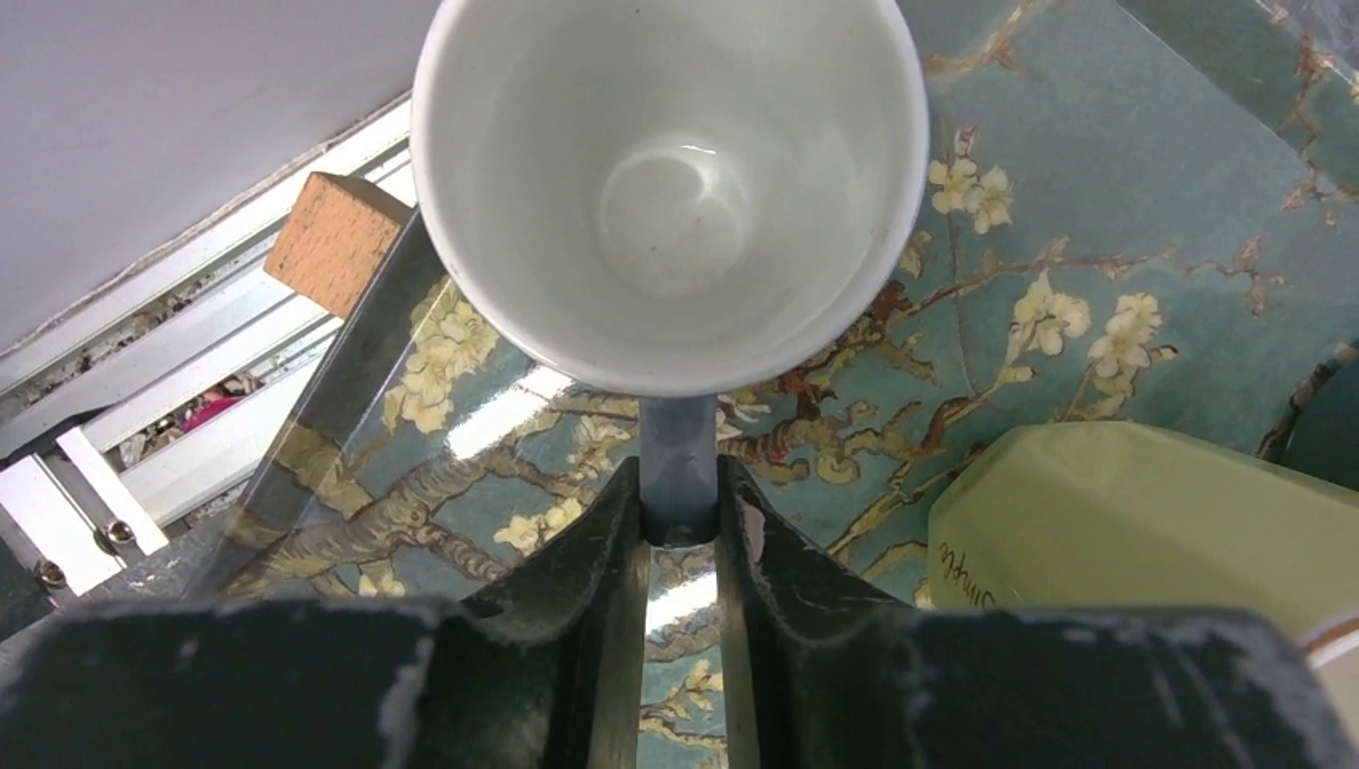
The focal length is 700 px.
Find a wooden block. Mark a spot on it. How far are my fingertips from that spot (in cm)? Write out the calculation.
Where the fingertips would meet: at (681, 473), depth ~ 14.9 cm
Wooden block: at (346, 220), depth ~ 17.3 cm
Ahead = object depth - fingertip depth = 17.3 - 14.9 = 2.4 cm
Right of the fingertips ~ -8.4 cm
Down from the fingertips ~ -6.0 cm
Distance = sqrt(ahead**2 + right**2 + down**2) = sqrt(2.4**2 + (-8.4)**2 + (-6.0)**2) = 10.6 cm
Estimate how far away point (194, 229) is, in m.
0.230
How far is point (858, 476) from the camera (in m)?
0.191
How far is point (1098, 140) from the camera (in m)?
0.174
